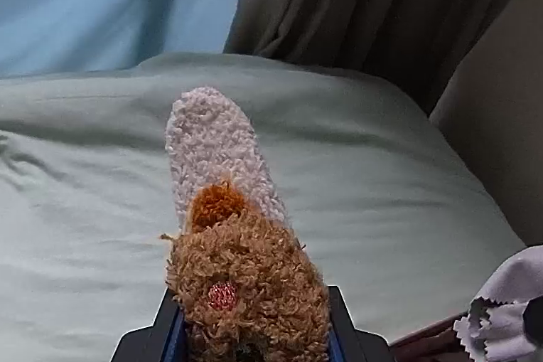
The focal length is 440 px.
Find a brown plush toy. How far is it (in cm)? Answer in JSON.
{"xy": [248, 289], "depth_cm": 10.2}
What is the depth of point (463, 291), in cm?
55.1
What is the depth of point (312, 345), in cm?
10.0
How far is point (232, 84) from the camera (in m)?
0.644
